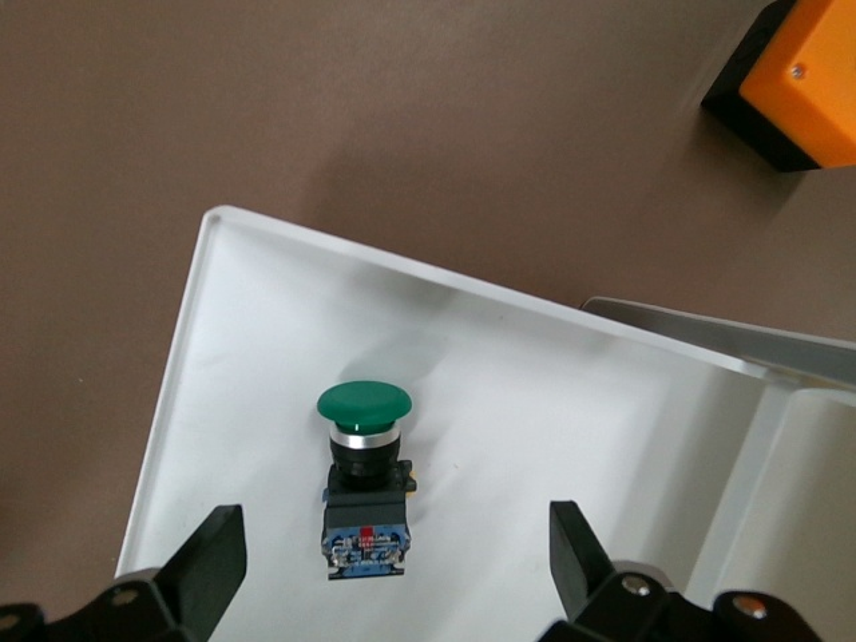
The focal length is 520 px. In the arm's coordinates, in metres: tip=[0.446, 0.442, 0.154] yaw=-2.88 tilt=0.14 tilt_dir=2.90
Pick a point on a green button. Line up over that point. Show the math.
Green button: at (361, 407)
Where the gripper would land: (388, 445)
Error right in the image ~ -0.010 m
Error up in the image ~ 0.017 m
Image right, in the arm's axes = (cos(yaw), sin(yaw)) = (cos(-2.88), sin(-2.88)) = (-0.966, -0.259)
Image up, in the arm's axes = (-sin(yaw), cos(yaw)) = (0.259, -0.966)
Move = error right * image right + error up * image up = -0.010 * (-0.966, -0.259) + 0.017 * (0.259, -0.966) = (0.014, -0.014) m
New position = tip + move = (0.446, 0.442) + (0.014, -0.014) = (0.460, 0.428) m
Length of the move = sqrt(0.014**2 + (-0.014)**2) = 0.01980 m
Already lined up (within 0.02 m)? 0.01980 < 0.02, so yes
